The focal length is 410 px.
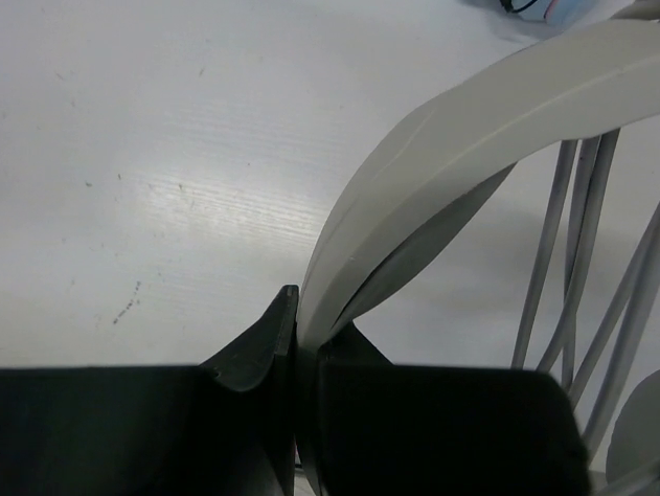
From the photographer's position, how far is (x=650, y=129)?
0.349 metres

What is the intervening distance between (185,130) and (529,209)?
0.968 feet

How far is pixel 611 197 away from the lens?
1.137ft

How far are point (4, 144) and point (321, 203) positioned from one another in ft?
0.872

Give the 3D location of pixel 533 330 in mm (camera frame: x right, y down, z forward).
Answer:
(171, 69, 342)

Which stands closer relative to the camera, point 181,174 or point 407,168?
point 407,168

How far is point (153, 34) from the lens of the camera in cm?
34.1

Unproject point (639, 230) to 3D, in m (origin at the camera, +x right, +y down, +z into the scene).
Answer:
(0.264, -0.015, 0.346)

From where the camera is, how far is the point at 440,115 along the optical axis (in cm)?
7.6

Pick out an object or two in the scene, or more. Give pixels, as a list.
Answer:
- long thin grey cable (581, 239)

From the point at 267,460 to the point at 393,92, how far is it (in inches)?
13.06

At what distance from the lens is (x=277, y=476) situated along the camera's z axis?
0.073m

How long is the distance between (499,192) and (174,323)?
0.292m

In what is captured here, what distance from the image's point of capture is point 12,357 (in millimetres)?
331

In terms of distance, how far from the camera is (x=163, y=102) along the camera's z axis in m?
0.340

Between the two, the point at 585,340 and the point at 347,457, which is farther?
the point at 585,340

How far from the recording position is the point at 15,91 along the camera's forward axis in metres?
0.337
